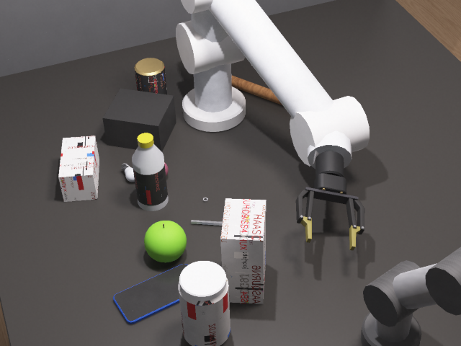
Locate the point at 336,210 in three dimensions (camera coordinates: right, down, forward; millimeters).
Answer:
(210, 75, 1620)

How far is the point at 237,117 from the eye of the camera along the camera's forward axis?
1810mm

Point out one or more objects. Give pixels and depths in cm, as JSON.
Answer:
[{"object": "jar", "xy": [204, 304], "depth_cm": 129.8}, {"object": "bulb", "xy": [128, 172], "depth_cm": 168.1}]

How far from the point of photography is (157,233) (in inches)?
58.61

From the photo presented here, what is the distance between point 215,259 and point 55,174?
42.0cm

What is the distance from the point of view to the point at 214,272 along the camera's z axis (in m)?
1.321

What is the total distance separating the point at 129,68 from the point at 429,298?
1.070 m

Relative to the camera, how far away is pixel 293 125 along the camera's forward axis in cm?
161.0

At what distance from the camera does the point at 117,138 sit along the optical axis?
176.5 centimetres

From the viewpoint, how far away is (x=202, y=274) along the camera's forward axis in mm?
1320

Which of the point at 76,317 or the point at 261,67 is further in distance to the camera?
the point at 261,67

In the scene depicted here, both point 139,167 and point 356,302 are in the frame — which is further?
point 139,167

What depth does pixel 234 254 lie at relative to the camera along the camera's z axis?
53.88 inches

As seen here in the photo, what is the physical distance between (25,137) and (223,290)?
72.4 cm

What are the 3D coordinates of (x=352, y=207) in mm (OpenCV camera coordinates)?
(223, 62, 1493)

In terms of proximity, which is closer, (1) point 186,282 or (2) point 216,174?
(1) point 186,282

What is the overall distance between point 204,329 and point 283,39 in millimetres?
591

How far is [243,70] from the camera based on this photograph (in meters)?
1.985
